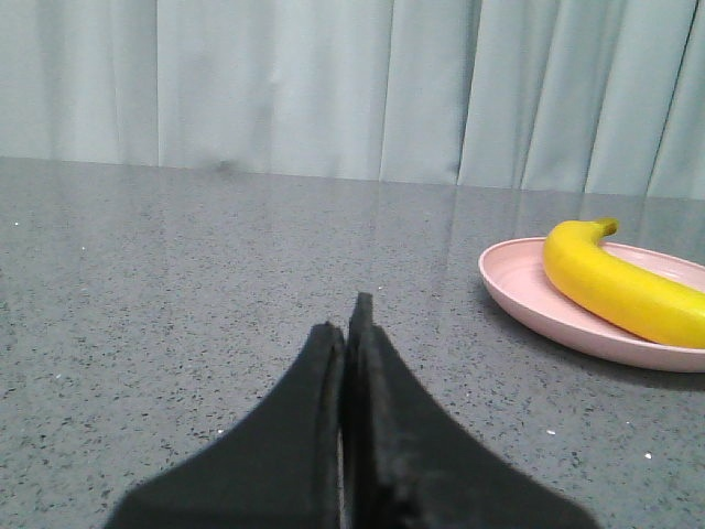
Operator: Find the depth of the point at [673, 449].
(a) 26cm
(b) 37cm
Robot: a
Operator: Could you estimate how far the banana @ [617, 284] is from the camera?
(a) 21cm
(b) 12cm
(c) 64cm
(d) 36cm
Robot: d
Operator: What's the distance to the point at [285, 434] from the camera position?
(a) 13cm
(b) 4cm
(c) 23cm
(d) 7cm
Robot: d
